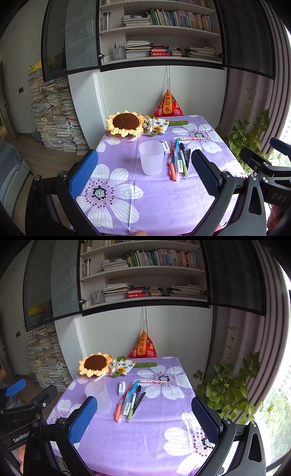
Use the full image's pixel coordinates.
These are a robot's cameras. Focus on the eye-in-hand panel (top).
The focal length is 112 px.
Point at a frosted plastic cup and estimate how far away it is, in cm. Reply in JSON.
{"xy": [151, 157], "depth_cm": 28.8}
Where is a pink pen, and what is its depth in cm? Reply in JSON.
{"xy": [191, 138], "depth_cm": 47.0}
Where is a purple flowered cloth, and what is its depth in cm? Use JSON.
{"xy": [164, 196], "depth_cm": 25.8}
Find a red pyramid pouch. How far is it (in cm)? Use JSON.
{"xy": [168, 106], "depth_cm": 72.9}
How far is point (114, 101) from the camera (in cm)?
84.2
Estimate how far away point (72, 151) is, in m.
1.113
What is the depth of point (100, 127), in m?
0.877
